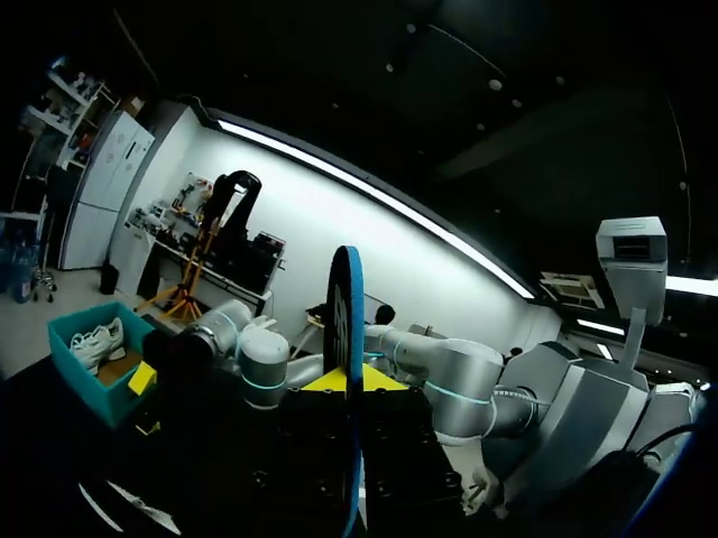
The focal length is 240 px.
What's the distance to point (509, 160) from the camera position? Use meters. 2.04 m
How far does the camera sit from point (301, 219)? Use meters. 3.03 m
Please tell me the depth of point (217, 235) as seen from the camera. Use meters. 2.25 m
